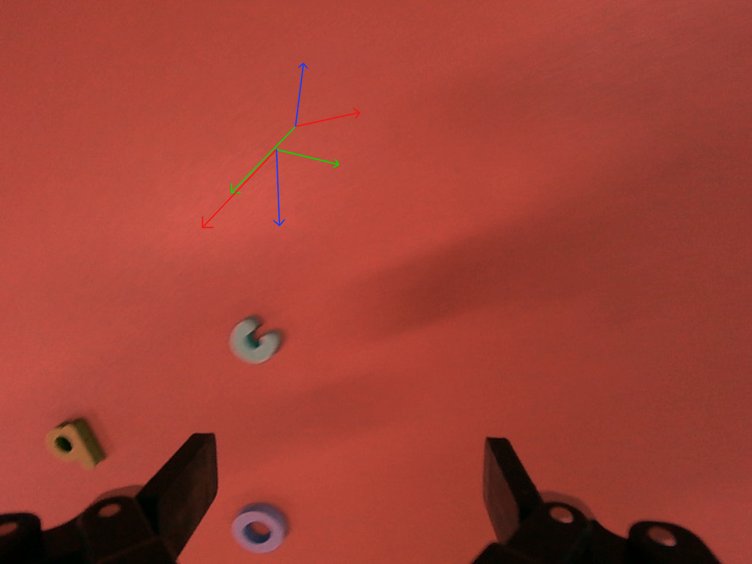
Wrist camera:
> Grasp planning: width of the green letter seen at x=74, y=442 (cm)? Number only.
2.6
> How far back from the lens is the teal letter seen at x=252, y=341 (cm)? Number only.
26.4
